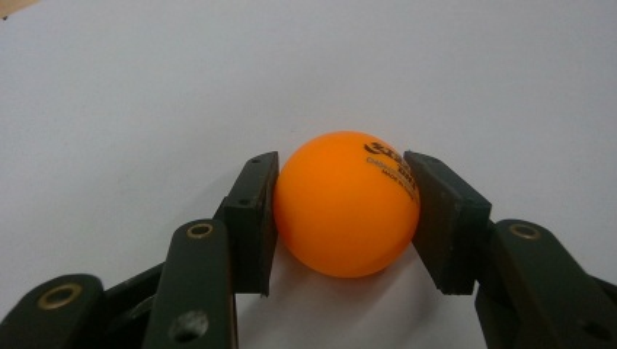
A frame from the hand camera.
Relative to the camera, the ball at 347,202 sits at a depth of 2.5 in.
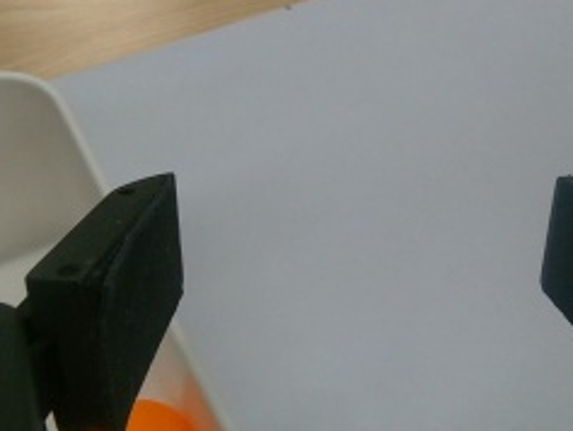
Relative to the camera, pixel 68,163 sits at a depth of 8.2 in.
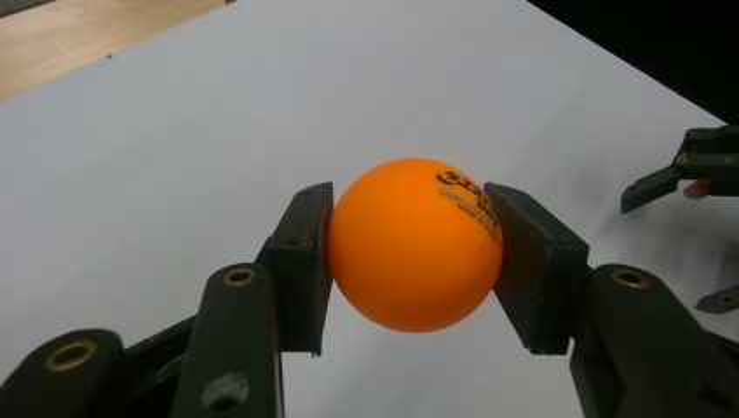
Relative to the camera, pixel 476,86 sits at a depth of 13.7 in.
